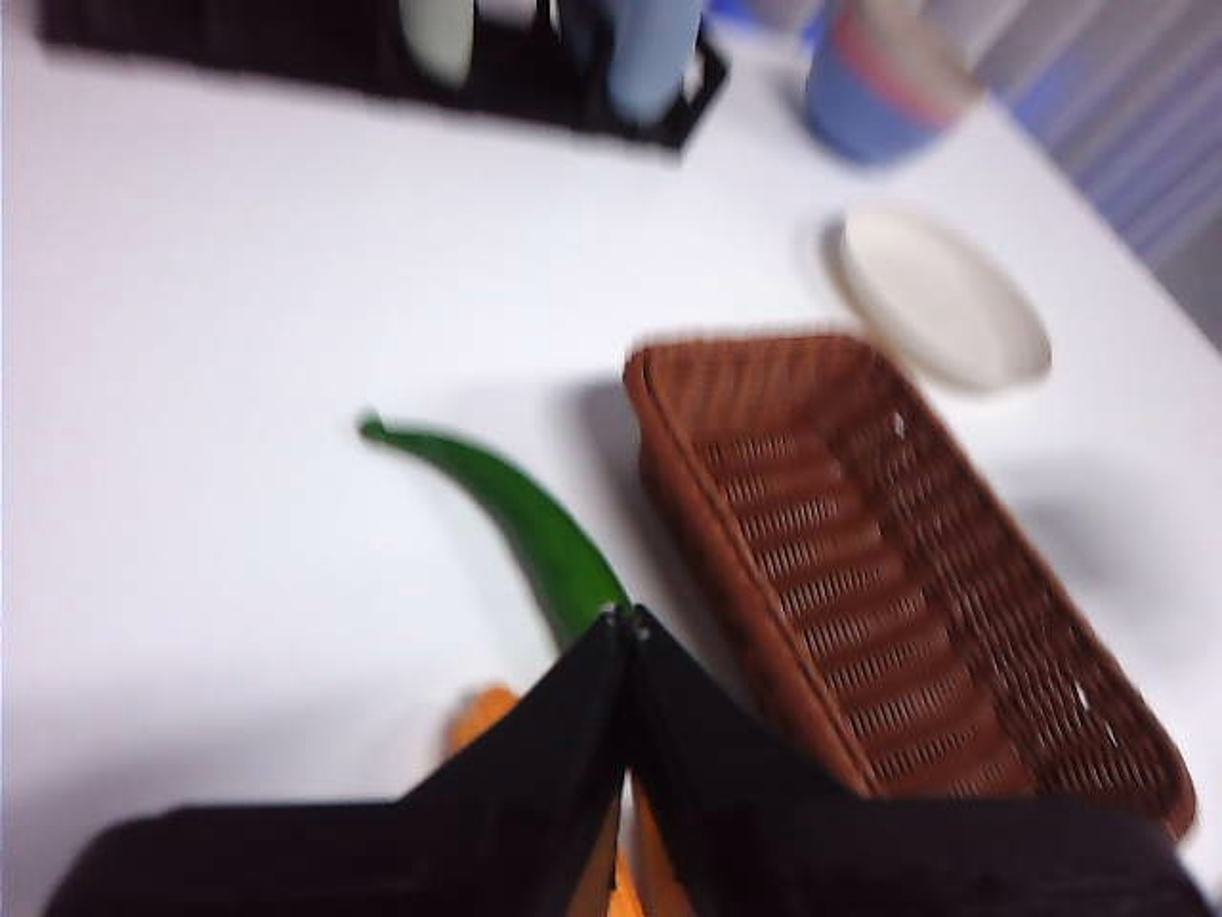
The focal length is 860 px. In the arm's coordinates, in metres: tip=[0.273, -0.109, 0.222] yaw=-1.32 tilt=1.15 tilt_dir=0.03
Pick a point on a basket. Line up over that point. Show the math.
Basket: pixel (905, 635)
Where the gripper would land: below the image
Error right in the image ~ 0.244 m
Error up in the image ~ 0.158 m
Image right, in the arm's axes = (cos(yaw), sin(yaw)) = (cos(-1.32), sin(-1.32)) = (0.248, -0.969)
Image up, in the arm's axes = (-sin(yaw), cos(yaw)) = (0.969, 0.248)
Move = error right * image right + error up * image up = 0.244 * (0.248, -0.969) + 0.158 * (0.969, 0.248) = (0.214, -0.197) m
Target = tip + move = (0.273, -0.109) + (0.214, -0.197) = (0.487, -0.306) m
Length of the move = sqrt(0.214**2 + (-0.197)**2) = 0.291 m
Lined up before the move (within 0.02 m)? 0.291 >= 0.02, so no
